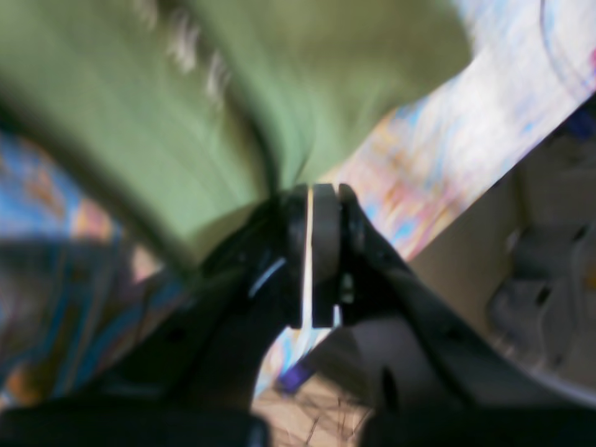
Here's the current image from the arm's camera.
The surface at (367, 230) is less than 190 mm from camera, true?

Yes.

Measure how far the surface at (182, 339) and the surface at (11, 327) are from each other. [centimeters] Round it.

approx 9 cm

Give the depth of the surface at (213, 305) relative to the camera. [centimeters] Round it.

7 cm, roughly.

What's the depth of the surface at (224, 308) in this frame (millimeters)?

70 mm, roughly.

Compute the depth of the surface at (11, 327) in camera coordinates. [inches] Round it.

I'd estimate 4 in.

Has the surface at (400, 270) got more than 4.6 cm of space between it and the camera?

Yes.

